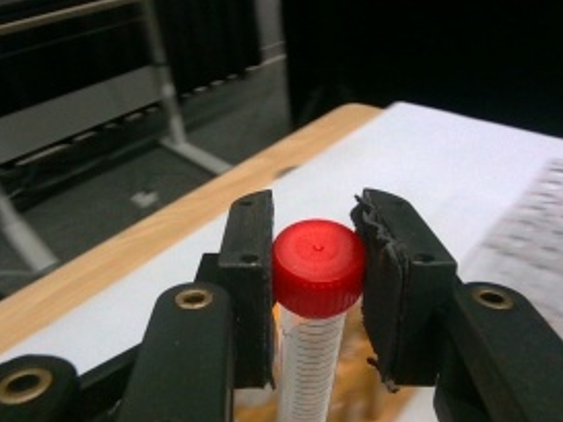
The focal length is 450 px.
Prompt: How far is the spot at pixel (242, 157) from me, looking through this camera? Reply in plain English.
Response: Estimated at 1.90 m.

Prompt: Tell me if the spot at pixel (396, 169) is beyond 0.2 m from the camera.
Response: yes

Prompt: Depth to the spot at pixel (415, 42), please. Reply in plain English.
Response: Looks like 1.25 m.

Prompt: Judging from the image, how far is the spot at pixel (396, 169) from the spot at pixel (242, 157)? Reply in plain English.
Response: Best guess: 1.38 m.

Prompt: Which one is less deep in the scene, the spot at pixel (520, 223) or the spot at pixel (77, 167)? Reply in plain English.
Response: The closer one is the spot at pixel (520, 223).

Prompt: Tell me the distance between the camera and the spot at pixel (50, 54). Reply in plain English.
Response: Around 1.84 m.

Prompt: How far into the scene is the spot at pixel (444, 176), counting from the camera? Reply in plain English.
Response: Maybe 0.55 m.

